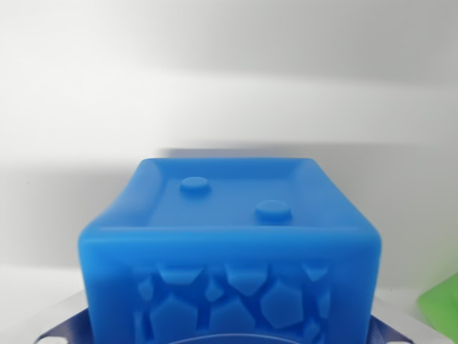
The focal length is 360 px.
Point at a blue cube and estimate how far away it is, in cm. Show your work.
Location: (247, 251)
Edges: (79, 251), (379, 251)
Span in pixels = 379 - 79 = 300 px
Real span ≈ 5.6 cm
Depth = focal length · real span / span in pixels = 360 · 5.6 / 300 = 6.7 cm
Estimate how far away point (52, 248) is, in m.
0.131
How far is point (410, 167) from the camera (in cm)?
12.1
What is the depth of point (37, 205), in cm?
12.6
